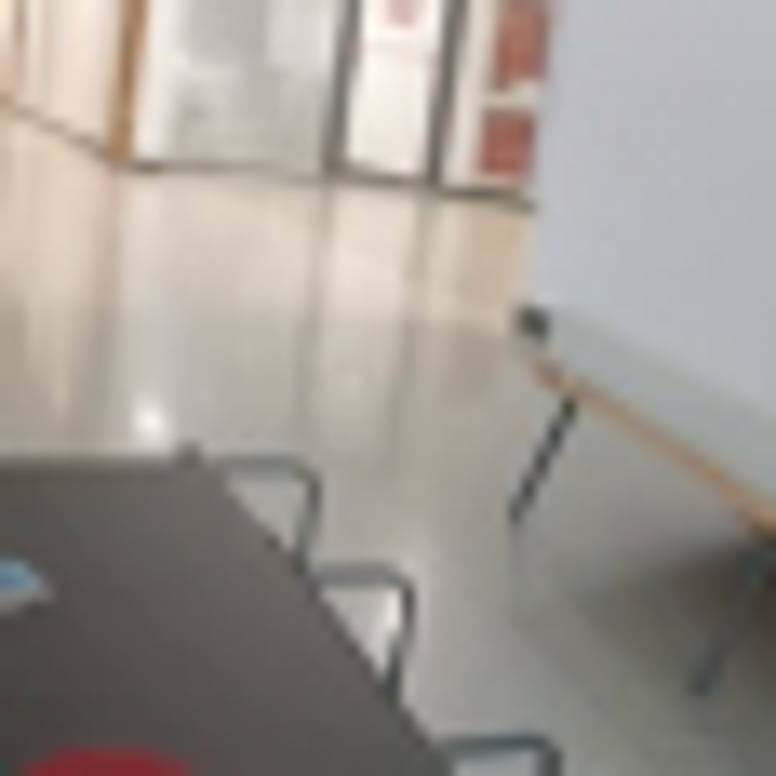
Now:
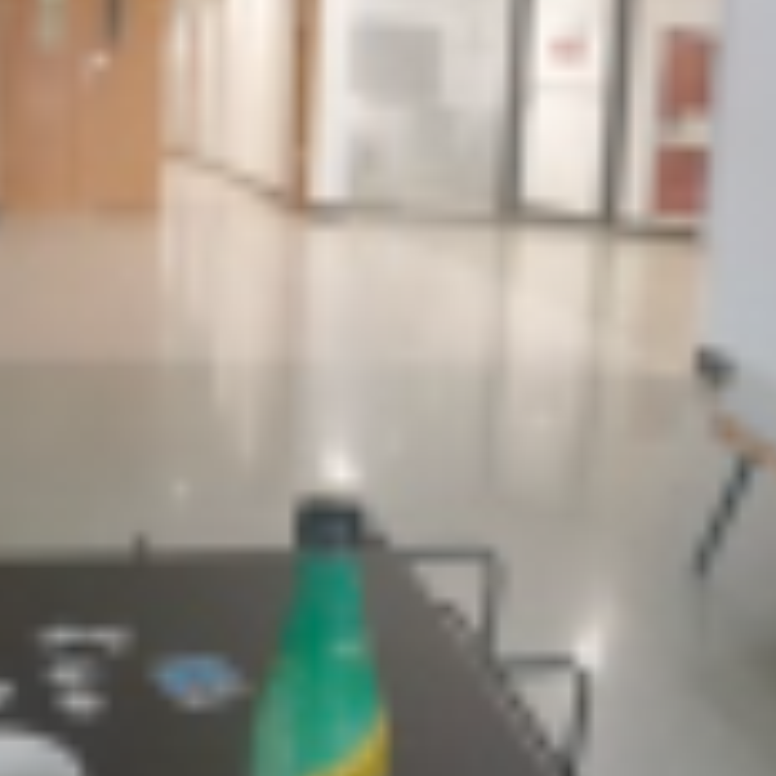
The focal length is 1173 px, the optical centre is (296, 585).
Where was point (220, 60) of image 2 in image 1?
[51, 11]
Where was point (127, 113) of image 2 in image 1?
out of view
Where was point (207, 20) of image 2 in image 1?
out of view
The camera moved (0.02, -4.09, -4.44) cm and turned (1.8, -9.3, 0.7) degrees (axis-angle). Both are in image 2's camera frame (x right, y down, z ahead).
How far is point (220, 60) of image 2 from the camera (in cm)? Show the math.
Match in image 1: (51, 11)
Lens distortion: too large to triangulate
Depth by eye: about 719.2 cm
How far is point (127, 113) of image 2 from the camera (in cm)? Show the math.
Match in image 1: out of view, so can't triangulate
Depth by eye: about 743.2 cm
